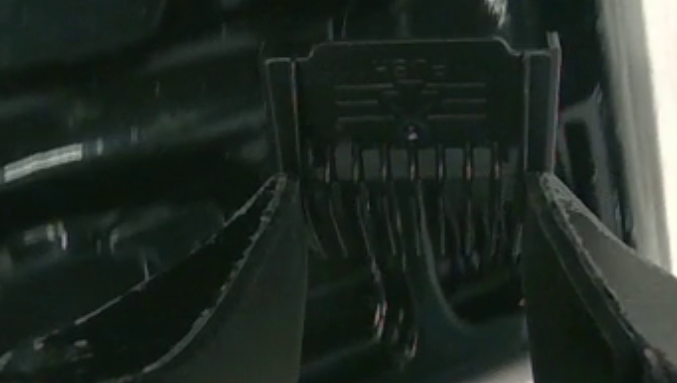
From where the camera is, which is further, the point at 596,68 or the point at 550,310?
the point at 596,68

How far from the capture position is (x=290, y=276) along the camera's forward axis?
0.376 feet

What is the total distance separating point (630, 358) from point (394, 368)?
0.17m

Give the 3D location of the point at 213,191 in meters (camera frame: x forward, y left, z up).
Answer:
(0.214, 0.030, 0.001)

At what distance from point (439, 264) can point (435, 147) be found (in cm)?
9.5

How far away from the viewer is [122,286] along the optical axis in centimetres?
21.0

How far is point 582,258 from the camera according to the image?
0.10 metres

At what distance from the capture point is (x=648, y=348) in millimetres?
74

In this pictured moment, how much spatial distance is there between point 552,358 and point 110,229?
133 millimetres

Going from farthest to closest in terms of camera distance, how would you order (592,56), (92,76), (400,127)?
1. (592,56)
2. (92,76)
3. (400,127)

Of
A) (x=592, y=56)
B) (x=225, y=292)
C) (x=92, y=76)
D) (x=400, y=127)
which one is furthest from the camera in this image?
(x=592, y=56)

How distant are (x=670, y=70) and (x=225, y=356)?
0.627 ft

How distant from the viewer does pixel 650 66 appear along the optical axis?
23.2 cm

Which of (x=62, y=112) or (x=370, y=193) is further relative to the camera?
(x=62, y=112)

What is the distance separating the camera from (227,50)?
20.7 centimetres

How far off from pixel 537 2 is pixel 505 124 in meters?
0.10

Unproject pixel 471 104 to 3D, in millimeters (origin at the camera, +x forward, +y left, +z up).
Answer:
(138, -22, 14)

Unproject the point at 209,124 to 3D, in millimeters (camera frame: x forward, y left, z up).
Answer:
(212, 31, 17)

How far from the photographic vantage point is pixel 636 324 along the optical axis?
3.19 inches

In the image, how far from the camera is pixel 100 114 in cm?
20.1

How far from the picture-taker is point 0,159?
19.7 centimetres

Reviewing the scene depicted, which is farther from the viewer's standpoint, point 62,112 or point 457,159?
point 62,112

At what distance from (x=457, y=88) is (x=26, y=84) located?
0.337 feet
